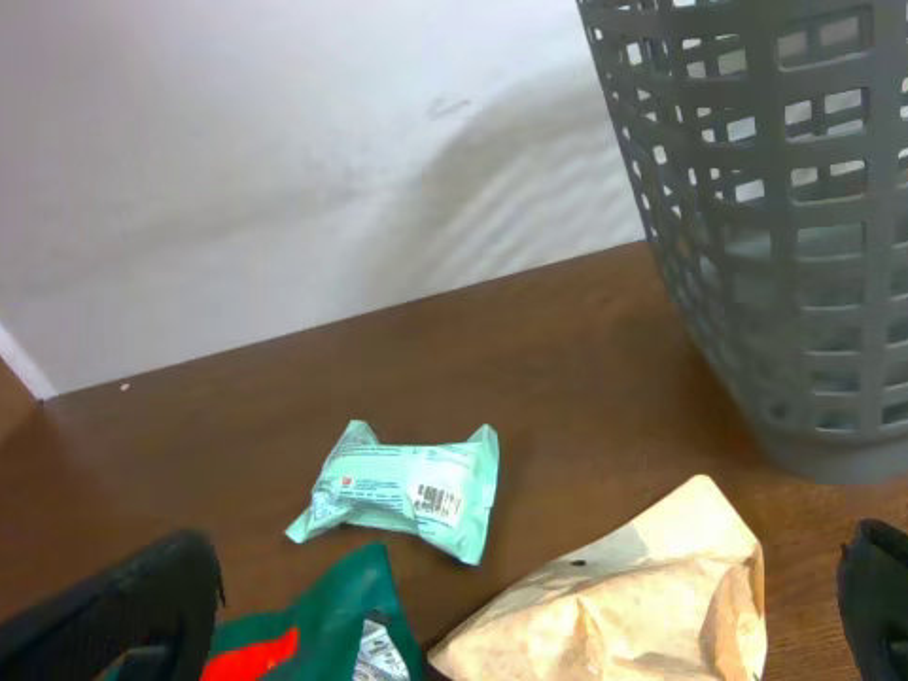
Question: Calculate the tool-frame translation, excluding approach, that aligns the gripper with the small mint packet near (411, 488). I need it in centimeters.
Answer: Left: 7 cm, down: 14 cm

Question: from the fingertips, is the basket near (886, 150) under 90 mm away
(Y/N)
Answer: N

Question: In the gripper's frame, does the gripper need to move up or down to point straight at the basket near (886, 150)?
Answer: Up

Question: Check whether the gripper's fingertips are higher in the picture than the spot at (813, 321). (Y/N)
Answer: N

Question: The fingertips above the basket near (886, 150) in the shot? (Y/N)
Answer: N

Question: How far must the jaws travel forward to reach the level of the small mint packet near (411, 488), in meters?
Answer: 0.19 m

